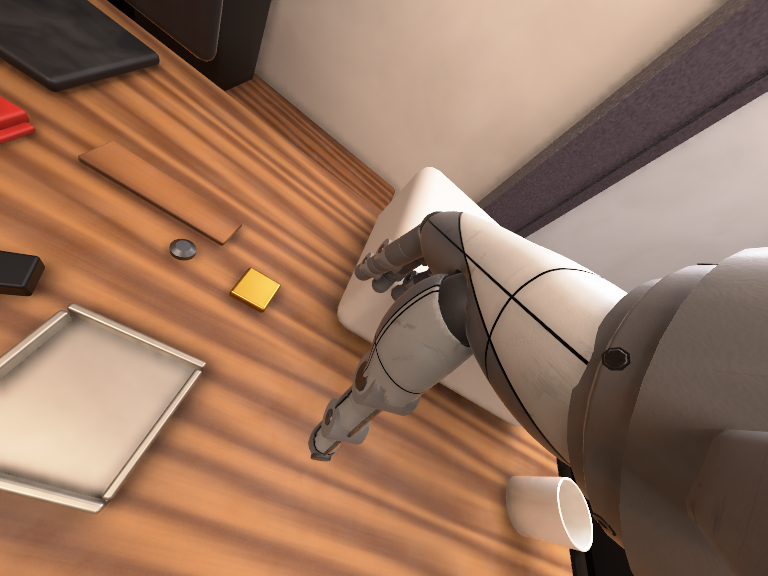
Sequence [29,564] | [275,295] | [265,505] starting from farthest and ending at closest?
[275,295], [265,505], [29,564]

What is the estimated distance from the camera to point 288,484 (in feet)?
1.02

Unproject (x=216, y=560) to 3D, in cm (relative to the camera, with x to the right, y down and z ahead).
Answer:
(-15.6, 25.3, 25.6)

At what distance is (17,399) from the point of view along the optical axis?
22.8 cm

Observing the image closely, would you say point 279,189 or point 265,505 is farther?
point 279,189

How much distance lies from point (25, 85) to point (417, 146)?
3.273 ft

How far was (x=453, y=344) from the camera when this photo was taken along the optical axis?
0.09 m

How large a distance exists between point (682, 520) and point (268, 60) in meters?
1.37

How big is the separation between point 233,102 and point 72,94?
0.738 ft

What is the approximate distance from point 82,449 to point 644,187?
1.42m

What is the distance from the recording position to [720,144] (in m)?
0.81

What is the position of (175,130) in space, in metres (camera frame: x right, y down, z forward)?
(-0.323, -0.244, 0.426)

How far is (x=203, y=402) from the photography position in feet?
0.99

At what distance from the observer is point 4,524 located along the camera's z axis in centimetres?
20.3

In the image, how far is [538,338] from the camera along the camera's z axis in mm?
58

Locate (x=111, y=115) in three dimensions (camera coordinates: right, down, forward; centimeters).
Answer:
(-37.7, -23.8, 38.0)

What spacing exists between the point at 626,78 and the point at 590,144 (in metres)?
0.19

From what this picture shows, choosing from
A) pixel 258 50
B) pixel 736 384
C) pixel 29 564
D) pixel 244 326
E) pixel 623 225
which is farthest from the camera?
pixel 623 225

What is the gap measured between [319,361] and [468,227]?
34.4 cm

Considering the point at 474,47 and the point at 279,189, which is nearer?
the point at 279,189

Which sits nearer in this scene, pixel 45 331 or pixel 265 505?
pixel 45 331

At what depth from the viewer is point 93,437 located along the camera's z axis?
0.795 feet

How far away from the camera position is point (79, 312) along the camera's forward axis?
0.26m
